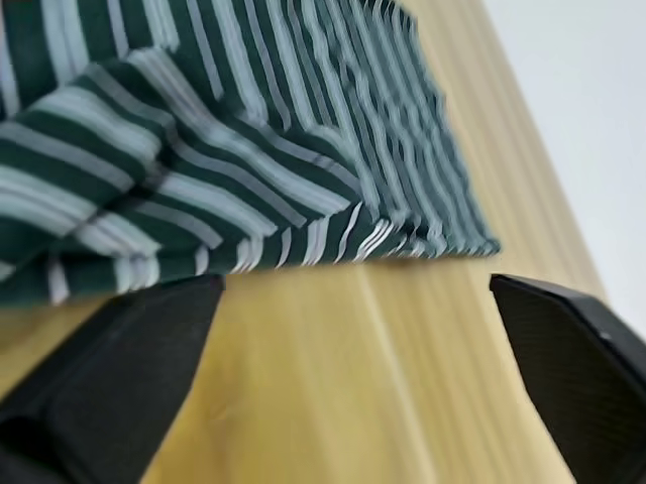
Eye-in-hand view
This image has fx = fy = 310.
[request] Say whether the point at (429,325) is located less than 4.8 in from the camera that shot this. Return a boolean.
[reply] False
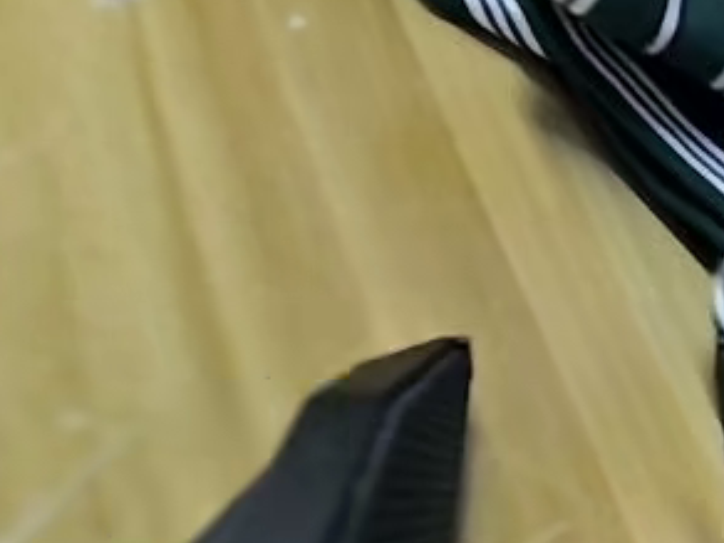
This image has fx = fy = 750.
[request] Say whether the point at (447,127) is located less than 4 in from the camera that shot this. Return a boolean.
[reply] False
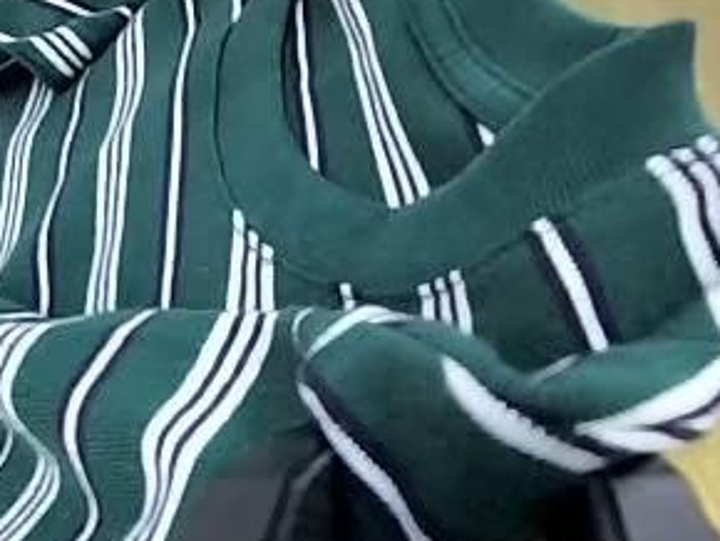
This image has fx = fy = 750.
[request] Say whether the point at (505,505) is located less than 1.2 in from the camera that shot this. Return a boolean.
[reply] False
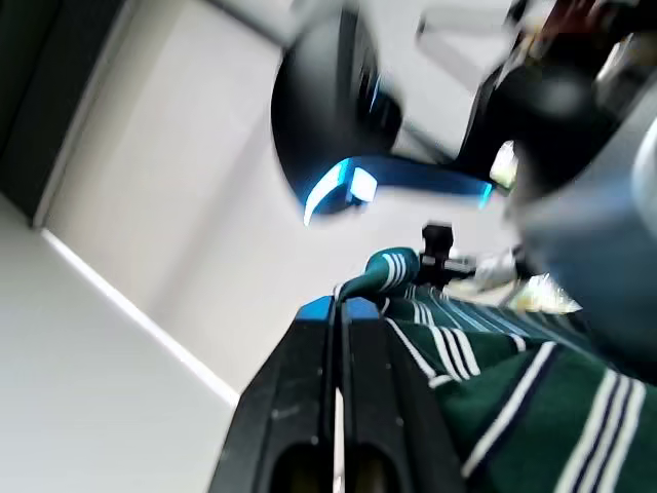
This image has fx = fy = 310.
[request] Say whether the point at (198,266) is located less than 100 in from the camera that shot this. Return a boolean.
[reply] True
